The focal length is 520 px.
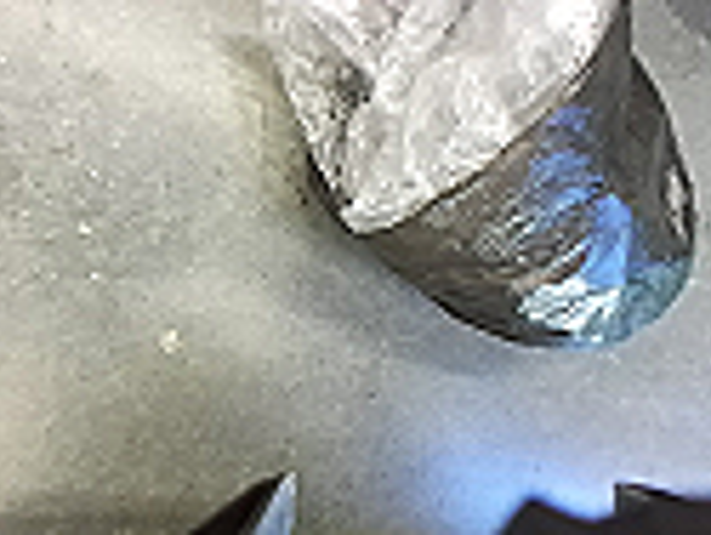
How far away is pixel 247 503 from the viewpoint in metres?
0.110

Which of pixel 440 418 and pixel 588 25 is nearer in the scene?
pixel 588 25

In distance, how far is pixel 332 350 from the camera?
1.681 feet

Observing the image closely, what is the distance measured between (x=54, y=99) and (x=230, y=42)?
15.0cm

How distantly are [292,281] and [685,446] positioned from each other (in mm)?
736

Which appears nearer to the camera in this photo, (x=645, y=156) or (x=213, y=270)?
(x=645, y=156)

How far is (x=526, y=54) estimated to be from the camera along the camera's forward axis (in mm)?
301

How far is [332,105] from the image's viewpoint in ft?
1.404

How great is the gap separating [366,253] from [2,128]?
316mm

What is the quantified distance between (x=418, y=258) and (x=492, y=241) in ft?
0.174

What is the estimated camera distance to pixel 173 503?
0.448m

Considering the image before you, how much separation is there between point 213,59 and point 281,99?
66mm

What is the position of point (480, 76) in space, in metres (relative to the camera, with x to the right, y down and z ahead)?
(0.075, -0.114, 0.307)

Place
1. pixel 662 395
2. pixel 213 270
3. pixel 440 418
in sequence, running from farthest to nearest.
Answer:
pixel 662 395, pixel 440 418, pixel 213 270

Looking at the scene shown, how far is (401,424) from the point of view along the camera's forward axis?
557mm

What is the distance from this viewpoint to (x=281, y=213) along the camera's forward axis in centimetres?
48.0

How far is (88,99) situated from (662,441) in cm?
88.6

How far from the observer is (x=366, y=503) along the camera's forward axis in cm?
54.2

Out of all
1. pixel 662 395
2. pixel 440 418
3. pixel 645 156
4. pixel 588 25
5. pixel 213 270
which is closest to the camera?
pixel 588 25

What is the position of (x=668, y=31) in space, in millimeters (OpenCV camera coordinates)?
(439, -331, 715)

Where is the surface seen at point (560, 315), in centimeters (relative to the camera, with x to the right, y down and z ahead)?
(16.2, 3.8, 40.5)

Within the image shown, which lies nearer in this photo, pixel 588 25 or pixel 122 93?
pixel 588 25

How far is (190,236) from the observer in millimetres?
444
